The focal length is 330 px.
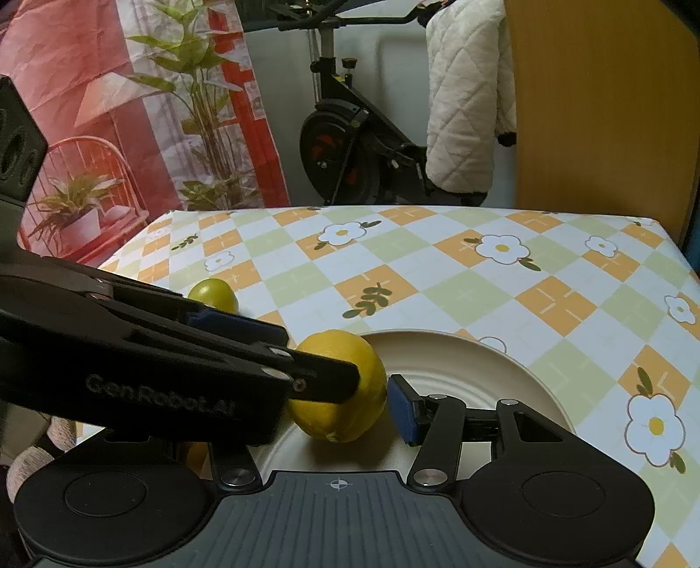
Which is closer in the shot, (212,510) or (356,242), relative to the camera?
(212,510)

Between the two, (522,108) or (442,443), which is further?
(522,108)

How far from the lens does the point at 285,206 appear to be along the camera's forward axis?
1181mm

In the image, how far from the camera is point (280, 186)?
1132mm

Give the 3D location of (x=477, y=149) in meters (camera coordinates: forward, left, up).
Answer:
(0.589, -0.295, 0.333)

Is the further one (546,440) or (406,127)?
(406,127)

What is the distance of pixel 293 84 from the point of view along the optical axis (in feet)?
4.151

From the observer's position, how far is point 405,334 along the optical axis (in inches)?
7.81

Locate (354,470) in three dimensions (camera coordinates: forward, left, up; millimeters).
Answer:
(161, -9, -88)

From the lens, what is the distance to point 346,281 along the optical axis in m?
0.300

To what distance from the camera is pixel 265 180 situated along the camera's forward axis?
3.559 ft

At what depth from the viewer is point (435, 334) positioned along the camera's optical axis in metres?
0.191

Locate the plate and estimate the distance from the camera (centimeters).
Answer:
[473,363], 17.8 centimeters

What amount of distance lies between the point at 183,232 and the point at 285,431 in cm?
43.0

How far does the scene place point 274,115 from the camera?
4.245 ft

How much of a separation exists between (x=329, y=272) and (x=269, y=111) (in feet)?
4.330

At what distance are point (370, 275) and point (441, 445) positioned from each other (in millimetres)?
237

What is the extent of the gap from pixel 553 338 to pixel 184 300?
23.8 cm
